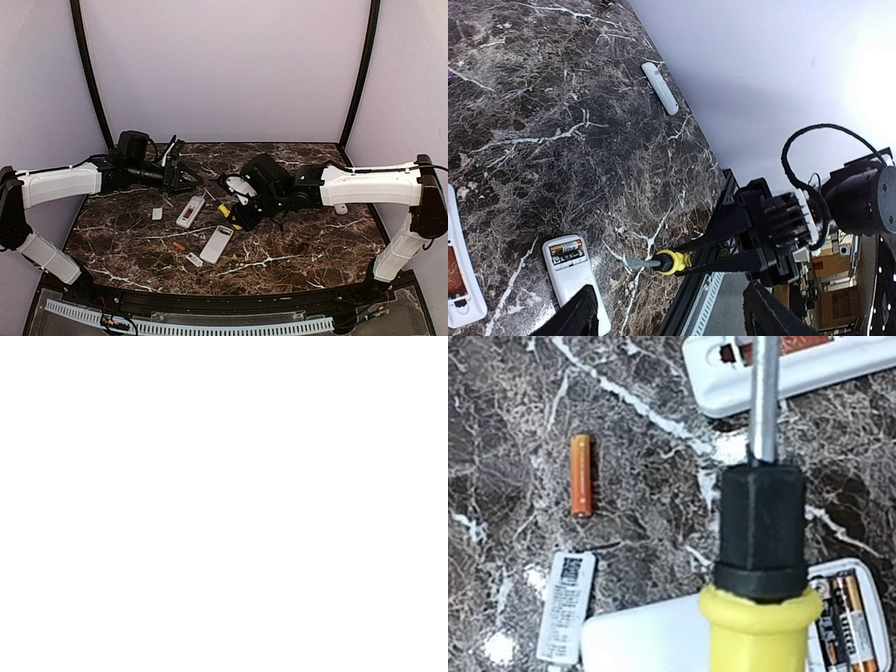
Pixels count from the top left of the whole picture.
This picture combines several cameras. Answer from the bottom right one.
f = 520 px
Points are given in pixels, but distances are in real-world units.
Between point (688, 379) and point (454, 486), what's the distance? The segment joining point (688, 379) and point (454, 486) has a length of 15.3 centimetres.
How far into the scene is point (664, 637), counting from the camera? From where the picture was taken, point (664, 637) is about 21.9 centimetres away.
How far do you reckon point (476, 544) is from point (532, 516)? The Euclidean distance from point (476, 544) to point (532, 516) measures 4.0 centimetres.
Point (532, 516) is how far from the camera? Point (532, 516) lies at roughly 27.7 centimetres from the camera.
At what distance from the camera does point (454, 486) appear? Point (454, 486) appears at a camera distance of 30.1 centimetres.
Guess how far point (688, 379) is from the lens. Point (688, 379) appears at a camera distance of 27.2 centimetres.
Pick the farther one: point (592, 570) or point (884, 547). Of the pair point (592, 570) and point (884, 547), the one farther out is point (592, 570).
Can you tell how far point (476, 544) is from the camera? Point (476, 544) lies at roughly 28.4 centimetres from the camera.
